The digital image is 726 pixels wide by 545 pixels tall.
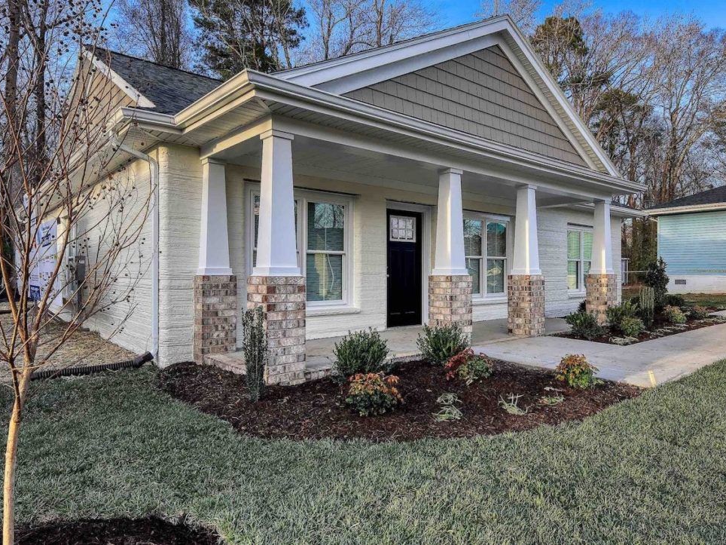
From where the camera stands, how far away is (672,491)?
9.00 ft

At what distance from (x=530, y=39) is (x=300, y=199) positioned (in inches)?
757

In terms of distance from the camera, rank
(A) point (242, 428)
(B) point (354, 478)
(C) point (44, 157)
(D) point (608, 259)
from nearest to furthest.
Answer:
(C) point (44, 157), (B) point (354, 478), (A) point (242, 428), (D) point (608, 259)

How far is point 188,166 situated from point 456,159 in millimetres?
3730

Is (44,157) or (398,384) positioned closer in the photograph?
(44,157)

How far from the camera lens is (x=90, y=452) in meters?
3.34

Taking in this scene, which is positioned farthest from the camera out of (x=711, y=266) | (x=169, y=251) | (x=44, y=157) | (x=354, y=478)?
(x=711, y=266)

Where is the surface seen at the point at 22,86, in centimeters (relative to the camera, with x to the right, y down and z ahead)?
(-163, -89, 223)

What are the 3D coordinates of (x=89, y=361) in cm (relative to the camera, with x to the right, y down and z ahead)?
(-358, 117, 610)

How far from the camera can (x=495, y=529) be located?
2310 mm

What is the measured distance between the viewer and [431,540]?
87.3 inches

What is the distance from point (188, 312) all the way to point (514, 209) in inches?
297

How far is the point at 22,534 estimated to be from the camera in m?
2.28

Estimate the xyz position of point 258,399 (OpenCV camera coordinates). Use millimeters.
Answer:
(-983, 1191, 4402)

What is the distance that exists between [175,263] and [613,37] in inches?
940

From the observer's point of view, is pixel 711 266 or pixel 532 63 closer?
pixel 532 63

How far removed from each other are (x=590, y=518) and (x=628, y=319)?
7.05 metres

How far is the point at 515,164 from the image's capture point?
24.5ft

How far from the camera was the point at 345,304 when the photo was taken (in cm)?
763

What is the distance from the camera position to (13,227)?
74.1 inches

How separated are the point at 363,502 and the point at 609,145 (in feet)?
92.3

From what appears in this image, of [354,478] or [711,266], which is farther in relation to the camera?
[711,266]

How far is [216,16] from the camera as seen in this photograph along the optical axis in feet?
57.0
